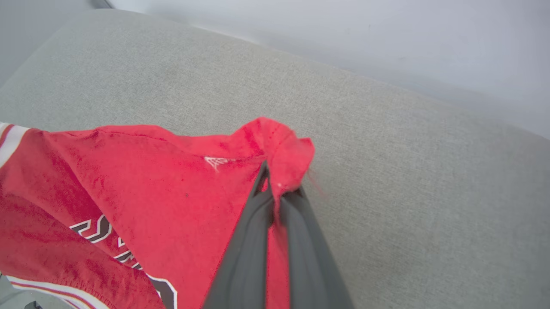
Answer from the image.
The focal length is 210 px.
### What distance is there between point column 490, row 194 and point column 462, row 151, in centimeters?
6.0

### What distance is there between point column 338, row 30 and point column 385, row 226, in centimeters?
40.3

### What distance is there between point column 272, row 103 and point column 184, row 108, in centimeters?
13.5

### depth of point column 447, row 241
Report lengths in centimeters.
22.5

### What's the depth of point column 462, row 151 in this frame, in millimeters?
269

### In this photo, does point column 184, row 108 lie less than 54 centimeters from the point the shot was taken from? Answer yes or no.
yes

